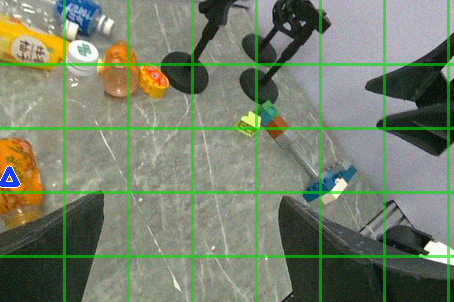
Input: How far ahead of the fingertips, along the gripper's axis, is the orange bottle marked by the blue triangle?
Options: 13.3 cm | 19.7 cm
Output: 13.3 cm
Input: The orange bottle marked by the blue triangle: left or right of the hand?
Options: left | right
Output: left
